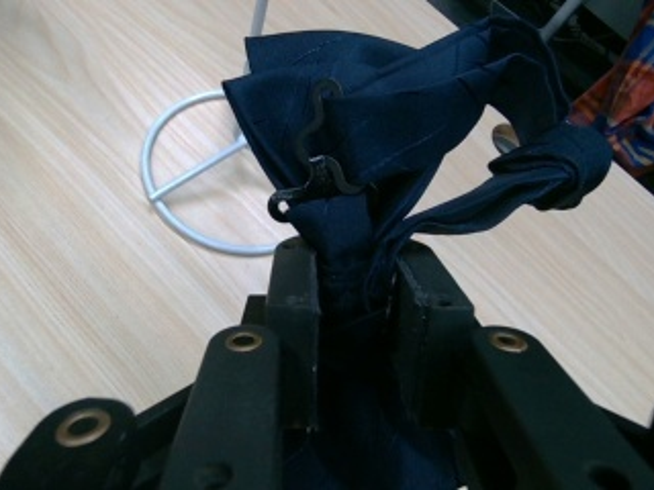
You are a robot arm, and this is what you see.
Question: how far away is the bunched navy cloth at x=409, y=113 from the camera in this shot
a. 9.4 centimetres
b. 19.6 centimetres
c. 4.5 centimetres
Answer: a

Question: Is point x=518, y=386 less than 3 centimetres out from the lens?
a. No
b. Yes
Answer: a

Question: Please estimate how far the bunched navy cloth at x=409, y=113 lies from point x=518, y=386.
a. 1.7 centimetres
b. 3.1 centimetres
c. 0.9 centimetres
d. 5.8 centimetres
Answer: d

